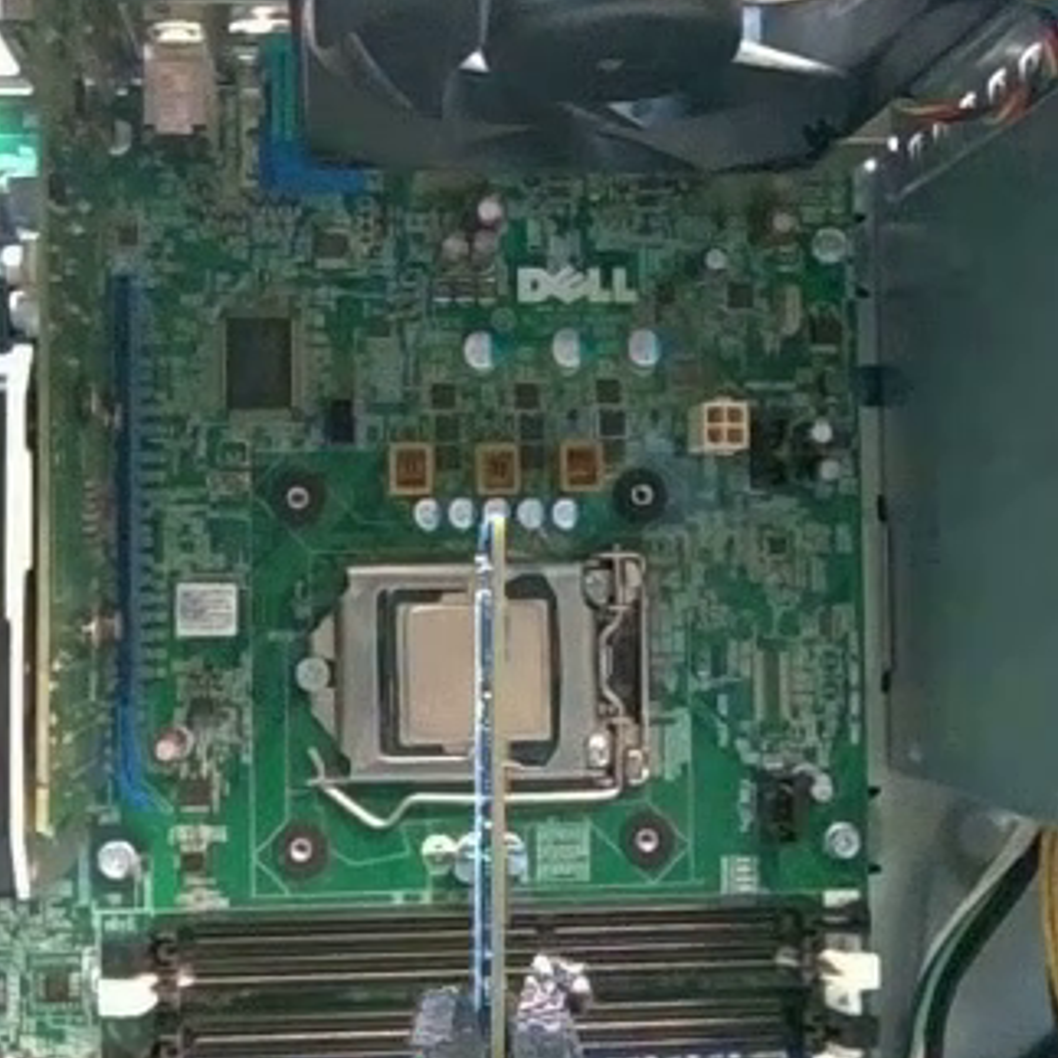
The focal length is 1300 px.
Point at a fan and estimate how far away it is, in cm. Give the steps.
Pixel: (617, 44)
Opposite edges: (309, 45), (944, 45)
Span in the image = 944 − 309 = 635 px
Real span ≈ 9.3 cm
Distance = focal length × real span ÷ span in the image = 1300 × 9.3 ÷ 635 = 19.0 cm
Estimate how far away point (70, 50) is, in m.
0.226
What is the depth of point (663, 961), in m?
0.277
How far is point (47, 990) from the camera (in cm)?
27.2
